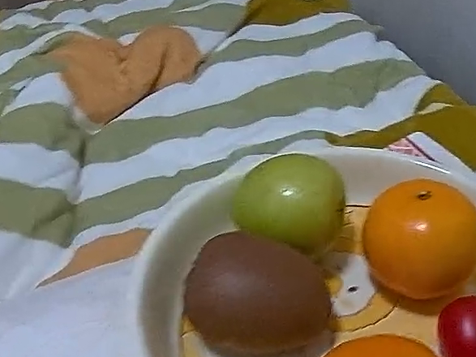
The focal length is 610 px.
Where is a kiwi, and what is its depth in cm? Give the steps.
Position in the image: (255, 297)
Opposite edges: (185, 280), (332, 324)
Apparent size = √((332 - 185)² + (324 - 280)²) = 153 px
True size ≈ 6.5 cm
Depth = focal length · true size / apparent size = 610 · 6.5 / 153 = 25.9 cm
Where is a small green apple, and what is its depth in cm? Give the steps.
Position in the image: (289, 202)
Opposite edges: (241, 179), (344, 218)
Apparent size = √((344 - 241)² + (218 - 179)²) = 110 px
True size ≈ 5.2 cm
Depth = focal length · true size / apparent size = 610 · 5.2 / 110 = 28.8 cm
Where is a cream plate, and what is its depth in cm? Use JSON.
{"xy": [160, 271], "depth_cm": 27.5}
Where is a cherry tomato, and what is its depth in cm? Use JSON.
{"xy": [472, 333], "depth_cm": 24.2}
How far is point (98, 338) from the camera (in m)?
0.284
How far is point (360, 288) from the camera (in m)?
0.291
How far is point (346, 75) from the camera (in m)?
0.776
